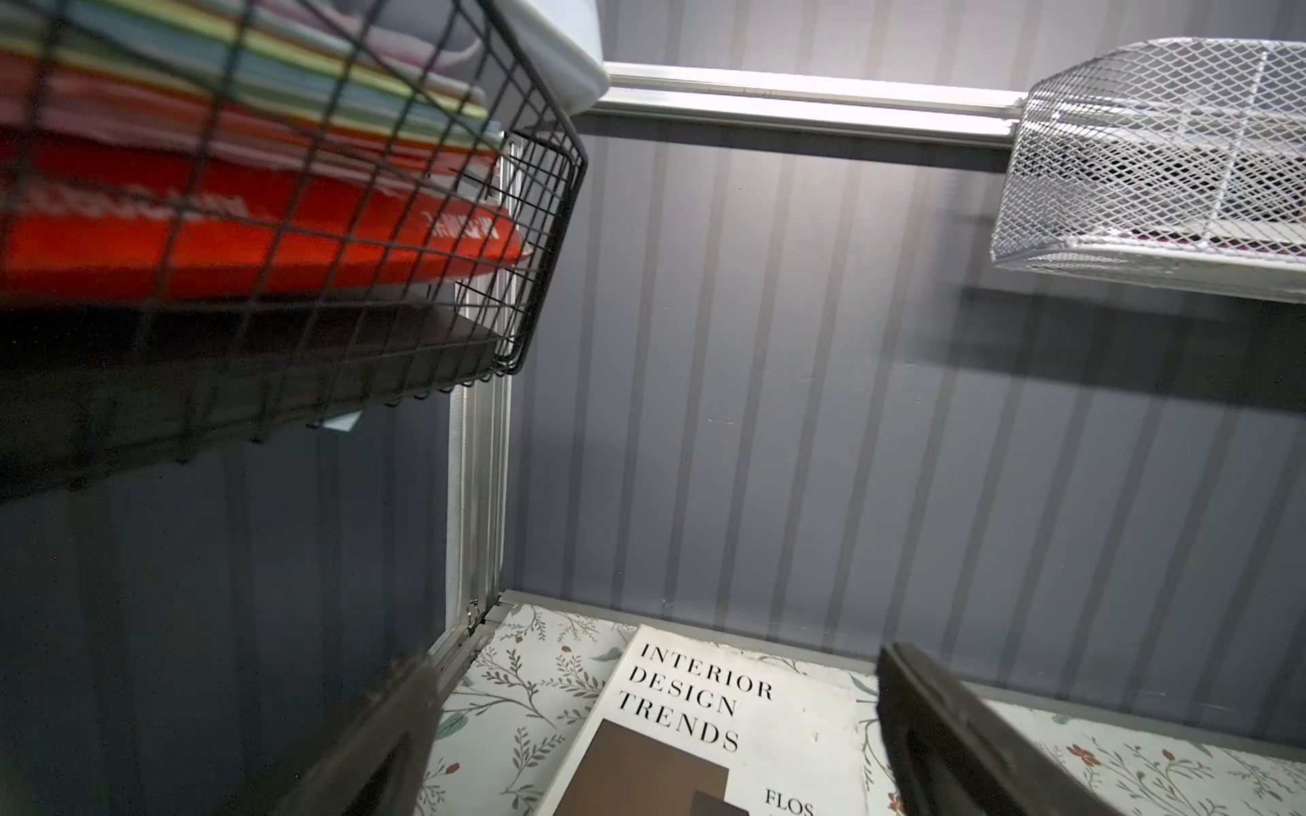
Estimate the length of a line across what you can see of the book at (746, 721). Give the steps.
True size ≈ 17.9 cm
Opposite edges: (586, 721), (856, 721)
Size in the image = 856 - 586 = 270 px
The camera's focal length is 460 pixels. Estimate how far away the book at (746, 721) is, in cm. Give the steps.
Depth = focal length × true size / size in the image = 460 × 17.9 / 270 = 30.5 cm
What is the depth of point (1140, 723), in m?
0.40
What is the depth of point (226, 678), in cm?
24.0
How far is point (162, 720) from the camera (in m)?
0.21
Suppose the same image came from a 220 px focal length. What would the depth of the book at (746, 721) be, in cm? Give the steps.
Depth = focal length × true size / size in the image = 220 × 17.9 / 270 = 14.6 cm
